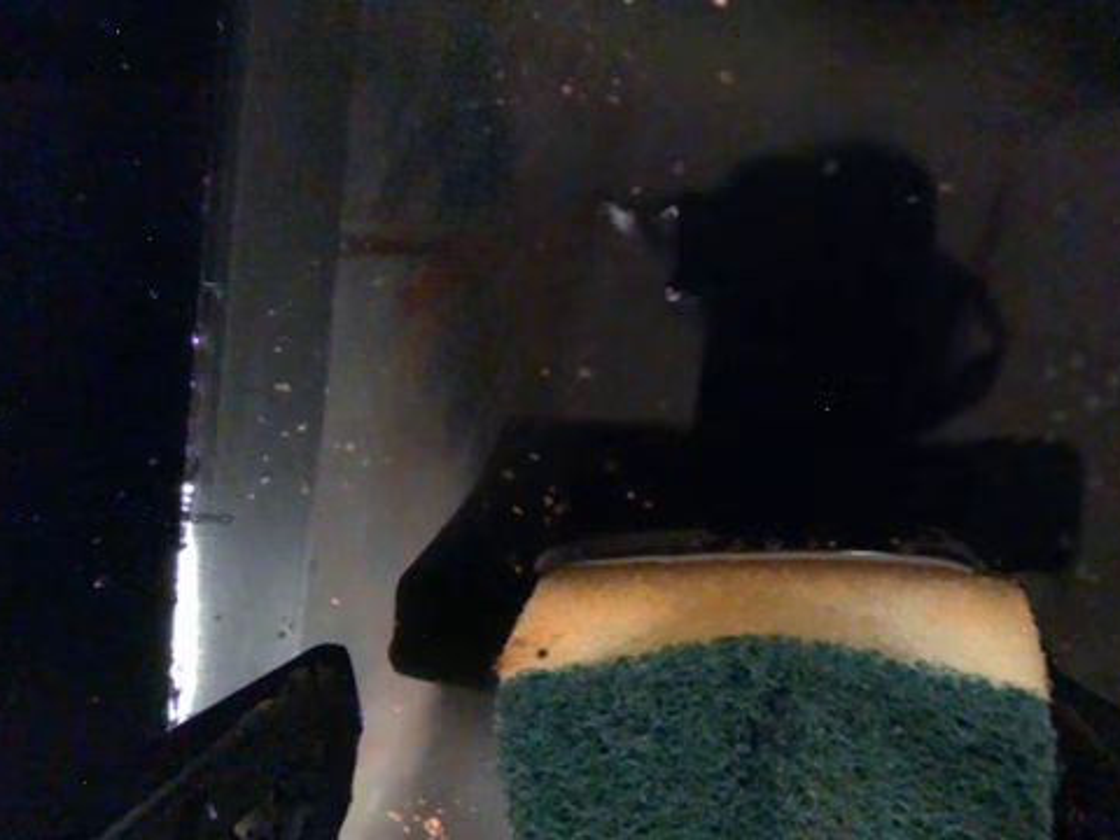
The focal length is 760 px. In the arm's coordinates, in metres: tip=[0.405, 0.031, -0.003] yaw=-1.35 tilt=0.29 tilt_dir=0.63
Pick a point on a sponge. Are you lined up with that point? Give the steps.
Sponge: pixel (771, 715)
Spot straight below the gripper: (662, 689)
Gap right in the picture: about 0.013 m
Gap up in the picture: about 0.005 m, ignoring height (the point only appears below the landing spot because of the viewpoint)
Picture right, in the arm's axes = (cos(yaw), sin(yaw)) = (cos(-1.35), sin(-1.35)) = (0.219, -0.976)
Picture up, in the arm's axes = (-sin(yaw), cos(yaw)) = (0.976, 0.219)
Move = gap right * picture right + gap up * picture up = 0.013 * (0.219, -0.976) + 0.005 * (0.976, 0.219) = (0.008, -0.012) m
Target = tip + move = (0.405, 0.031) + (0.008, -0.012) = (0.413, 0.019) m
Distance to move = sqrt(0.008^2 + (-0.012)^2) = 0.014 m
Lined up (within 0.02 m)? 0.014 < 0.02, so yes
